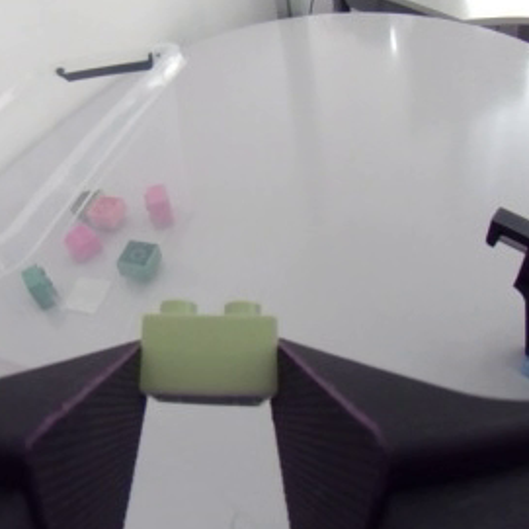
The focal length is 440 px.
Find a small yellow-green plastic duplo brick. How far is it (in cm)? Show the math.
Location: (209, 352)
Edges: (208, 315), (208, 399)
Apparent span = 399 − 315 = 84 px
Physical span ≈ 2.0 cm
Depth = focal length × physical span ÷ apparent span = 440 × 2.0 ÷ 84 = 10.5 cm
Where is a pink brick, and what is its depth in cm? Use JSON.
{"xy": [82, 243], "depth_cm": 29.9}
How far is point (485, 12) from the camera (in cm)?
86.8
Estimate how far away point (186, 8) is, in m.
1.004
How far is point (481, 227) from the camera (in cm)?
37.5
